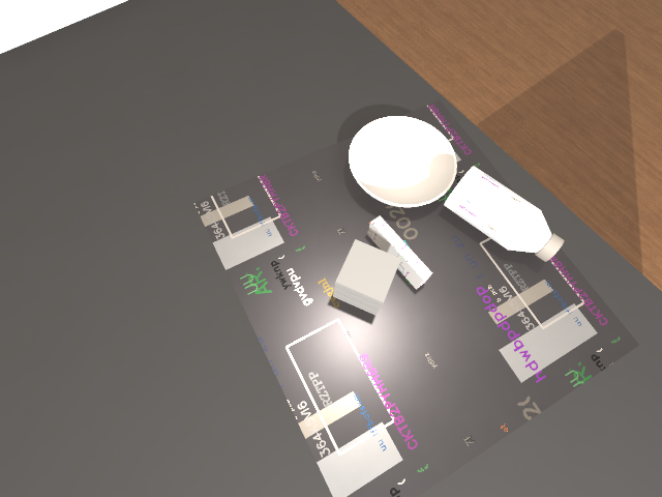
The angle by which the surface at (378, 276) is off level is 0 deg.
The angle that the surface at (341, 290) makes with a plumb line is 1 deg.
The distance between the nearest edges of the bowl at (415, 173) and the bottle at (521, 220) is 0.2 inches.
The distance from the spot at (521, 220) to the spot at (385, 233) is 5.6 inches.
